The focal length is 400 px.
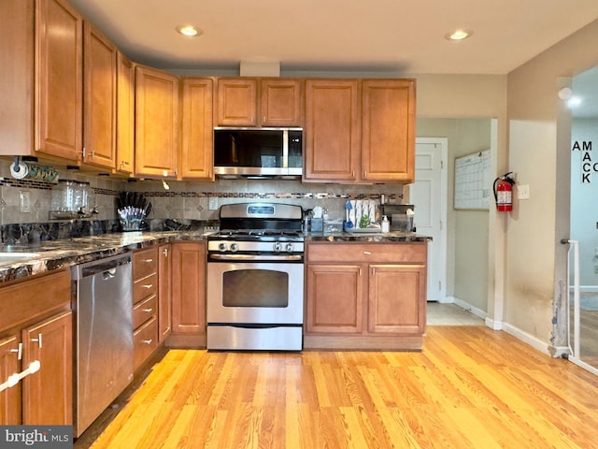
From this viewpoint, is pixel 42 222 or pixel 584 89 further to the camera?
pixel 584 89

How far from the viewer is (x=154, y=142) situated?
312 centimetres

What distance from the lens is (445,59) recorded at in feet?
10.9

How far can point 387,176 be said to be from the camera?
3299 mm

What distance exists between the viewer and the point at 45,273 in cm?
147

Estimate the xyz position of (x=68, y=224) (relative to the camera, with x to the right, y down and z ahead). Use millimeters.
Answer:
(-1515, 3, 2604)

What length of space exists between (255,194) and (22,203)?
1.80 m

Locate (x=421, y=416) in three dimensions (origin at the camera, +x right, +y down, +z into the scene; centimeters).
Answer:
(64, 100, 206)

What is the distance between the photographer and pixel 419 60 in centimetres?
334

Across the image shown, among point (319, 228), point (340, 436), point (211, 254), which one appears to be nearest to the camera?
point (340, 436)

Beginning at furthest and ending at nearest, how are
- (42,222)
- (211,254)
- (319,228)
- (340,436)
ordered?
(319,228) → (211,254) → (42,222) → (340,436)

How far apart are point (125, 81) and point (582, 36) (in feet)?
10.6

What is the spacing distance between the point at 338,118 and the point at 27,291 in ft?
8.36

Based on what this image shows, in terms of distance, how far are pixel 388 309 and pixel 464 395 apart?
85 centimetres

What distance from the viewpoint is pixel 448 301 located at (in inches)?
185

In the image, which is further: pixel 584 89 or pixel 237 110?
pixel 584 89

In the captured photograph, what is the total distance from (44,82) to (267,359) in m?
2.16

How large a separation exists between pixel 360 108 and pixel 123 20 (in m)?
1.84

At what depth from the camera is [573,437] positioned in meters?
1.88

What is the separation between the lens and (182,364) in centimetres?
276

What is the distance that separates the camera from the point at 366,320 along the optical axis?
3045 millimetres

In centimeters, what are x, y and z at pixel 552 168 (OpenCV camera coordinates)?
(192, -42, 299)

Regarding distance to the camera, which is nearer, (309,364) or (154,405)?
(154,405)
